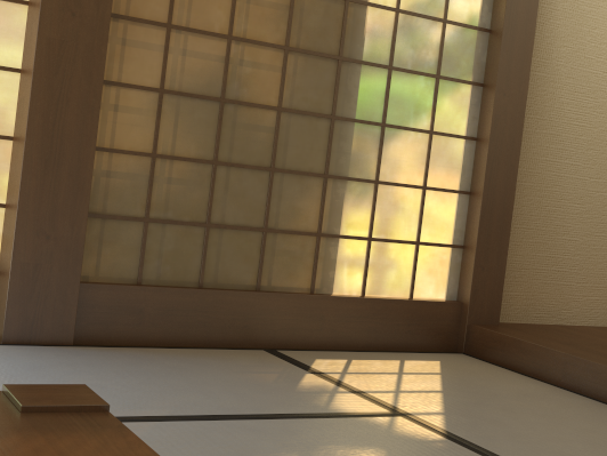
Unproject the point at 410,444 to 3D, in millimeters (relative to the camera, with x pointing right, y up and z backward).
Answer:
(303, -610, -2876)

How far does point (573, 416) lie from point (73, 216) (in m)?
1.91

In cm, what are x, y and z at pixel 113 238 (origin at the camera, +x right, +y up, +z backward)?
(-72, -4, -387)

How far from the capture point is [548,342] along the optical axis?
14.1 feet

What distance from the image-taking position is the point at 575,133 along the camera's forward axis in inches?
192

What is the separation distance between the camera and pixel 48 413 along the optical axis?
4.86 ft

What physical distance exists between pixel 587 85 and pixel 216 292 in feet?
7.05

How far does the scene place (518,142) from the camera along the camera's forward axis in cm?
463

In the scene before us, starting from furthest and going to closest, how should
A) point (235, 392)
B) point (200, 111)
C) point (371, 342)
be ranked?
point (371, 342) → point (200, 111) → point (235, 392)

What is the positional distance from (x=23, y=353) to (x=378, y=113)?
180 cm

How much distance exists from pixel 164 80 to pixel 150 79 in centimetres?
6

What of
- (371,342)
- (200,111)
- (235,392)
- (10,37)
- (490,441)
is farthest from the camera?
(371,342)

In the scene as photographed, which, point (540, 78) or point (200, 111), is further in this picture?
point (540, 78)

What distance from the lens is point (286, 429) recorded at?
9.47ft

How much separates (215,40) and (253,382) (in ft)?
4.51

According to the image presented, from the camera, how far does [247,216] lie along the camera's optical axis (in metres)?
4.13

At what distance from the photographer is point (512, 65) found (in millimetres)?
4566

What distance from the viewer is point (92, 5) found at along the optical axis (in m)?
3.65

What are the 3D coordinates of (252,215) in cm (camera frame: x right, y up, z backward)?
(-21, 5, -414)

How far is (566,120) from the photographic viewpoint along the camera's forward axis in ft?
15.9

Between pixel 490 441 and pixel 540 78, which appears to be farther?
pixel 540 78

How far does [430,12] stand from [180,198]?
1414mm

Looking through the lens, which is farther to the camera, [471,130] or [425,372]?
[471,130]
